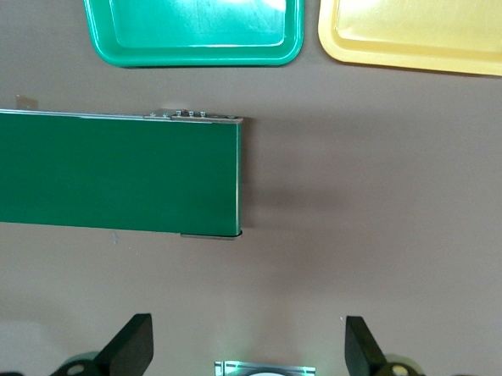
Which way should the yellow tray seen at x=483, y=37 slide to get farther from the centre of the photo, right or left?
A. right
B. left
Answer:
A
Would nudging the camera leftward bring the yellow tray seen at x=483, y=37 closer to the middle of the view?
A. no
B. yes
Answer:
A
